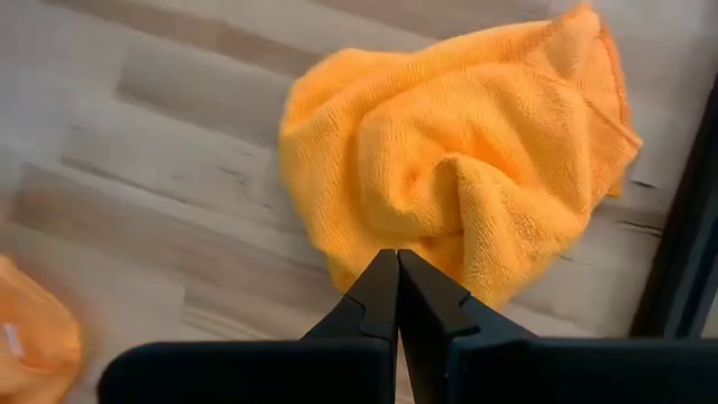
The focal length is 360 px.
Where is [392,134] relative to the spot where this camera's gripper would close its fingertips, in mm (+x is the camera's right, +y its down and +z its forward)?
(2, -52, 67)

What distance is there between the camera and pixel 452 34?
0.21 metres

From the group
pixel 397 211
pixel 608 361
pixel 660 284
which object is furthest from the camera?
pixel 660 284

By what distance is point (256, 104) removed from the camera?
0.21 m

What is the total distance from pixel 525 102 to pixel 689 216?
11.6 cm

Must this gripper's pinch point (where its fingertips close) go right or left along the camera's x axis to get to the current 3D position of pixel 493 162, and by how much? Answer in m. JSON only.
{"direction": "right", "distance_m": 0.052}

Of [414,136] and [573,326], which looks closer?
[414,136]

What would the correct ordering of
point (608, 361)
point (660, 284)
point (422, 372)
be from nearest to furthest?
point (608, 361)
point (422, 372)
point (660, 284)

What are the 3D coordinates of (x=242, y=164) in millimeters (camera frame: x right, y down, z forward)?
(-73, -23, 216)

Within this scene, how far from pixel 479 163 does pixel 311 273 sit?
4.49 inches

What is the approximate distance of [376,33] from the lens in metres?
0.21

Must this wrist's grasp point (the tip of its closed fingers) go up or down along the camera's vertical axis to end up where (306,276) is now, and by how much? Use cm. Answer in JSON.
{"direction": "down", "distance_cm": 2.5}

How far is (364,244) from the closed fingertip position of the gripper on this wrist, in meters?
0.08

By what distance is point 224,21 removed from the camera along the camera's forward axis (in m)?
0.21

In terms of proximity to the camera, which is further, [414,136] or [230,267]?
[230,267]

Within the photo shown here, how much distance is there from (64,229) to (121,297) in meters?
0.06

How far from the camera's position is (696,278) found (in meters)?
0.19

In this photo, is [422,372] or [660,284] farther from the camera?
[660,284]

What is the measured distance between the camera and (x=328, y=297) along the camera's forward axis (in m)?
0.22

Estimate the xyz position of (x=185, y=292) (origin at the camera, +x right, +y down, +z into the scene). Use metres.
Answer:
(-0.109, 0.054, 0.219)

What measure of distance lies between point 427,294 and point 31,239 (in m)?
0.26

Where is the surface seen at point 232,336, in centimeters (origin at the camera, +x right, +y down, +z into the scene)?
(-8.1, 8.1, 21.9)

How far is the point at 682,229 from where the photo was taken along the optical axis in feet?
0.66

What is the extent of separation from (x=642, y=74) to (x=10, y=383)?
0.40m

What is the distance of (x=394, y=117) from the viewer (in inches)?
7.03

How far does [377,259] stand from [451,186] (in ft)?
0.29

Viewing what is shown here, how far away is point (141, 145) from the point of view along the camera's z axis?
21.7 cm
